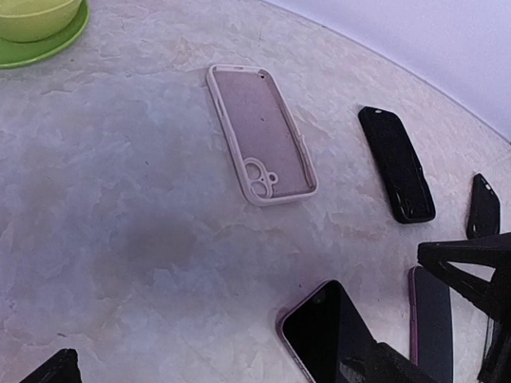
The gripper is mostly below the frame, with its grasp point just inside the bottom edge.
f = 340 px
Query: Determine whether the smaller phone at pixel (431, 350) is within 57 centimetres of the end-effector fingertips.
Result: Yes.
